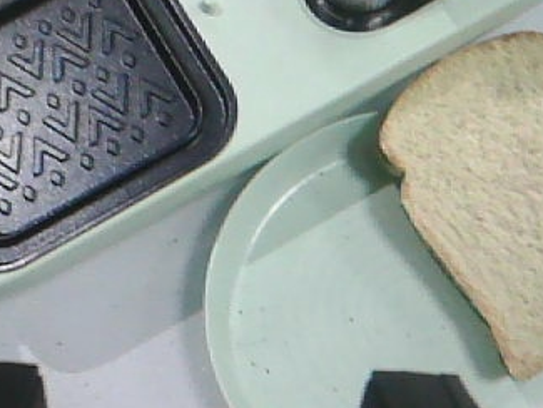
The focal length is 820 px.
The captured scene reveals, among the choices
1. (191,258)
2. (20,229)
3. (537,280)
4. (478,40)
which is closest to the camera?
(20,229)

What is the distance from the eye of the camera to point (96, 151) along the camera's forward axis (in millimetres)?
346

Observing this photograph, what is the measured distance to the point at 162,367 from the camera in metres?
0.373

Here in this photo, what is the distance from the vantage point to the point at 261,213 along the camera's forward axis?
383 mm

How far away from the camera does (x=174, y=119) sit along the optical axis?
349mm

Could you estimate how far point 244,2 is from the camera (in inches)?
14.16

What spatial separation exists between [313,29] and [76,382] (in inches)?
7.48

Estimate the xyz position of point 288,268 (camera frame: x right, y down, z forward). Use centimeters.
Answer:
(0.8, 3.0, 38.0)

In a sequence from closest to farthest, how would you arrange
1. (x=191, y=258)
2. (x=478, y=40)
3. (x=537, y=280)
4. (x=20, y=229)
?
(x=20, y=229) < (x=537, y=280) < (x=191, y=258) < (x=478, y=40)

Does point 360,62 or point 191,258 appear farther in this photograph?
point 191,258

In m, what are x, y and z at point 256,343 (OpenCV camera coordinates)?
(-0.007, 0.063, 0.370)

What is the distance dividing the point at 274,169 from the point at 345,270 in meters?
0.056

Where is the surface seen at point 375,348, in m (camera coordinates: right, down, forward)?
(0.046, 0.065, 0.371)

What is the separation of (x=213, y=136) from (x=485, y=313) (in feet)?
0.450

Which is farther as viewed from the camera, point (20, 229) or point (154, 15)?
point (154, 15)

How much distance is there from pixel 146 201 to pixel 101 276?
68mm

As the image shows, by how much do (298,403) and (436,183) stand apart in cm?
11.4

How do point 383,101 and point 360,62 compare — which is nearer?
point 360,62

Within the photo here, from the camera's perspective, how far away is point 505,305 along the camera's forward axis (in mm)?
357

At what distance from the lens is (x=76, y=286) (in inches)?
15.12

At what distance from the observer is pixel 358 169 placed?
0.395 metres

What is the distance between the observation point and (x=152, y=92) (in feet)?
1.159

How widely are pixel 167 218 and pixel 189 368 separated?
0.239ft
